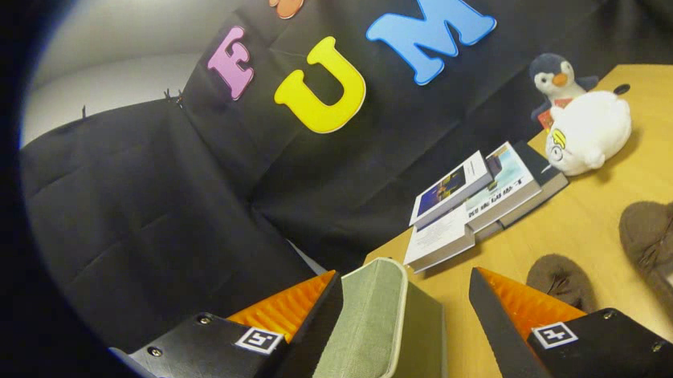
Prompt: Which of the penguin plush at 557,82 and the white plush toy at 589,132 is at the greater distance from the camera? Format: JSON
Response: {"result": "penguin plush"}

Prompt: Which of the point at 625,188 and the point at 562,327 is at the greater distance from the camera? Format: JSON
Response: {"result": "point at 625,188"}

Prompt: Which of the point at 591,259 and the point at 564,83 is at the greater distance from the camera? Format: JSON
Response: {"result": "point at 564,83"}

Prompt: Let me know the depth of the point at 557,247. Measure in centimeters. Format: JSON
Response: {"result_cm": 28.5}

Prompt: How much distance separates the camera from the point at 617,209? Measure in centimeters. Format: JSON
Response: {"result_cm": 21.3}

Prompt: distance from camera to the point at 413,306? Measure in centimeters. Format: JSON
Response: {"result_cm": 35.0}

Prompt: I want to know how far the penguin plush at 557,82 is from the white plush toy at 589,132. Measure in centimeters. Format: JSON
Response: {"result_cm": 16.5}

